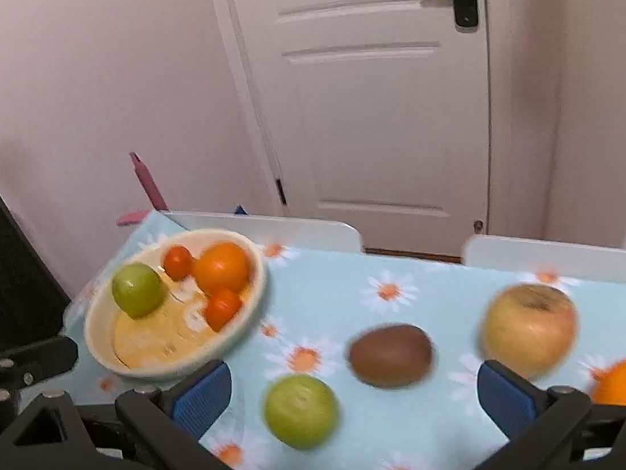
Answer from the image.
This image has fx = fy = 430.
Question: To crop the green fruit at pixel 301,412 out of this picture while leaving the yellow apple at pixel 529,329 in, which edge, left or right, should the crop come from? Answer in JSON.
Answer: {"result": "left"}

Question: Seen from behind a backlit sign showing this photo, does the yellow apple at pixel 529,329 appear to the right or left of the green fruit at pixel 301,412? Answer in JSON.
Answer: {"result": "left"}

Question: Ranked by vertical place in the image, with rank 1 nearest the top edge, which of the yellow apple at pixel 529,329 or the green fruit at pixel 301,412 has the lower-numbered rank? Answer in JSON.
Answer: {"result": "the yellow apple"}

